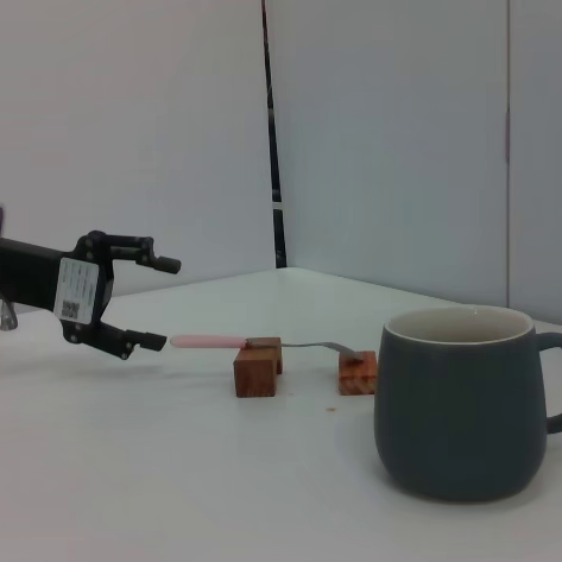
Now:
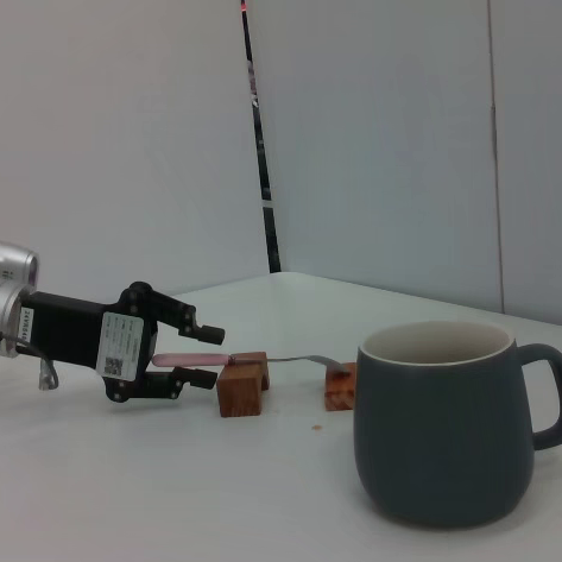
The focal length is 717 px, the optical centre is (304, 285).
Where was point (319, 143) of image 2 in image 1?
[332, 141]
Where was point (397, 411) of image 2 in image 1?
[420, 387]
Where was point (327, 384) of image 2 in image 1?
[340, 370]
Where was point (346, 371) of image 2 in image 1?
[359, 358]
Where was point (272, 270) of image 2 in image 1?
[279, 265]
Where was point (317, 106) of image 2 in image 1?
[332, 105]
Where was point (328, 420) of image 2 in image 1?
[342, 403]
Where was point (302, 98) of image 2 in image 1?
[317, 97]
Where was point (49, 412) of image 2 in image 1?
[67, 387]
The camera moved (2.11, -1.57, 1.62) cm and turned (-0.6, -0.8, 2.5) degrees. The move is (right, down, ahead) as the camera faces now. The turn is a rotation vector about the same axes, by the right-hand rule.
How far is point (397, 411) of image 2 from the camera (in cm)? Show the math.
In image 1: (420, 387)
Lens distortion: small
Without the rotation = (420, 387) rotated by (0.6, 0.8, -2.5) degrees = (434, 374)
Disparity in x = 434 - 397 = 37 px
Pixels from centre = 434 - 304 = 130 px
Depth = (focal length * move right - pixels from centre * move ahead) / disparity = (717 * 2.11 - 130 * 1.62) / 37 = (1512.87 - 210.6) / 37 = 1302.27 / 37 = 35.2 cm
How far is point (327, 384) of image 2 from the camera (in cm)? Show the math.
In image 1: (340, 370)
Lens distortion: small
Without the rotation = (340, 370) rotated by (0.6, 0.8, -2.5) degrees = (354, 361)
Disparity in x = 354 - 327 = 27 px
Pixels from centre = 354 - 304 = 50 px
Depth = (focal length * move right - pixels from centre * move ahead) / disparity = (717 * 2.11 - 50 * 1.62) / 27 = (1512.87 - 81) / 27 = 1431.87 / 27 = 53.0 cm
